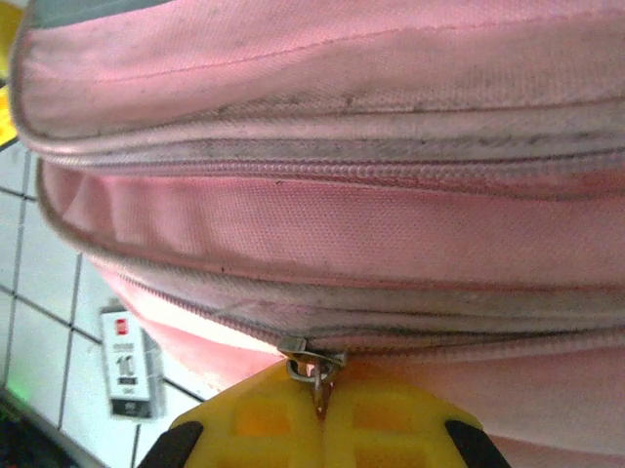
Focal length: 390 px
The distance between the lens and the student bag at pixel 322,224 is 8.2 cm.
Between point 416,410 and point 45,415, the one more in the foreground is point 416,410.
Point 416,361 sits 8.2 cm from the camera.
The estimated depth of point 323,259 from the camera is 8.1 cm.
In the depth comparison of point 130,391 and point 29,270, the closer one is point 130,391.
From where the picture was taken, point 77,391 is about 33.5 cm away.
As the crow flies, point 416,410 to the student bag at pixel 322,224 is 4.0 cm.
